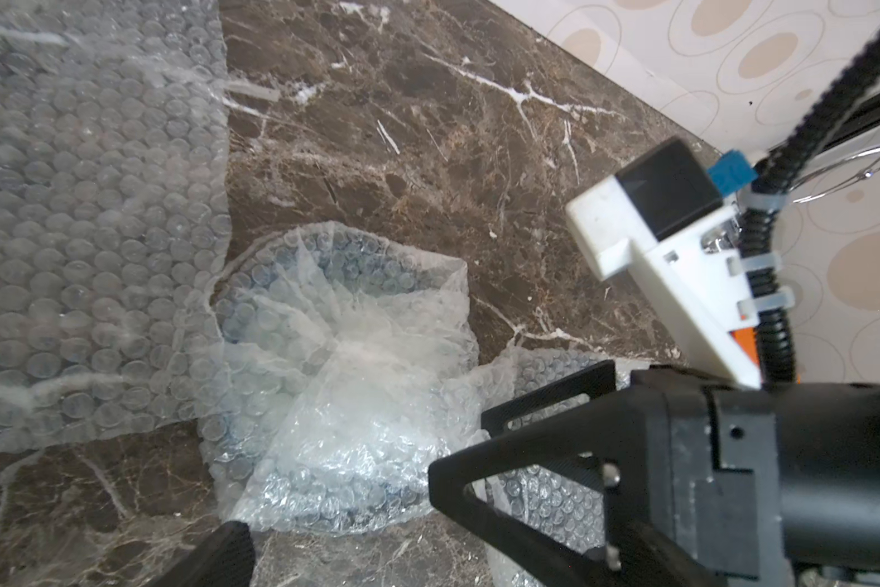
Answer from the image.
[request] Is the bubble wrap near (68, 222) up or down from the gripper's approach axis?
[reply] up
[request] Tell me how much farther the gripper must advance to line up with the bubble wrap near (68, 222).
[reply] 112 mm
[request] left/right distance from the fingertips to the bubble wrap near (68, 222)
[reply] left 168 mm
